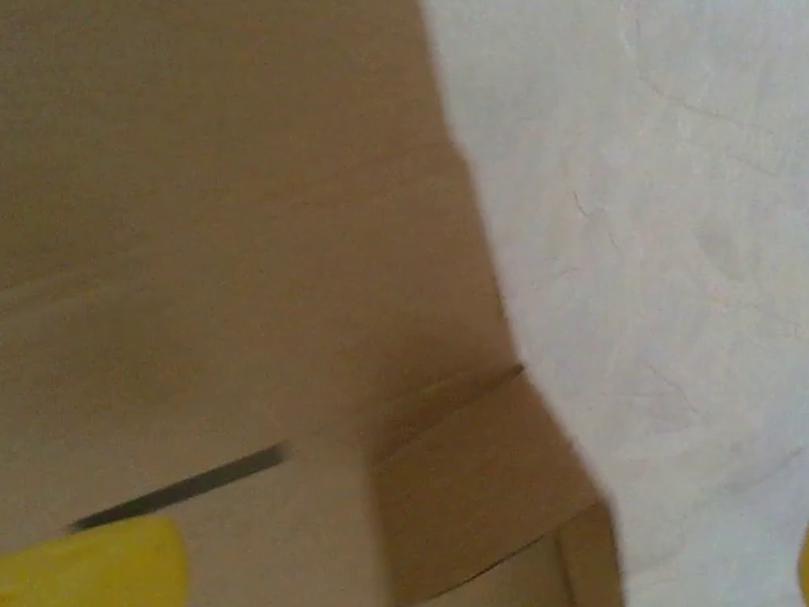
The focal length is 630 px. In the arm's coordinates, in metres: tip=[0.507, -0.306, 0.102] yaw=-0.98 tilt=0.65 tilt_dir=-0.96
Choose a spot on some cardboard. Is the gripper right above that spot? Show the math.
Cardboard: pixel (235, 263)
Spot straight below the gripper: (299, 358)
Offset right in the picture ≈ -0.011 m
Offset up in the picture ≈ 0.025 m
Picture right, in the arm's axes = (cos(yaw), sin(yaw)) = (cos(-0.98), sin(-0.98)) = (0.557, -0.830)
Picture up, in the arm's axes = (-sin(yaw), cos(yaw)) = (0.830, 0.557)
Move = offset right * picture right + offset up * picture up = -0.011 * (0.557, -0.830) + 0.025 * (0.830, 0.557) = (0.015, 0.023) m
Goal = tip + move = (0.507, -0.306) + (0.015, 0.023) = (0.522, -0.283) m
Length of the move = sqrt(0.015^2 + 0.023^2) = 0.027 m
Lined up (within 0.02 m)? 0.027 >= 0.02, so no
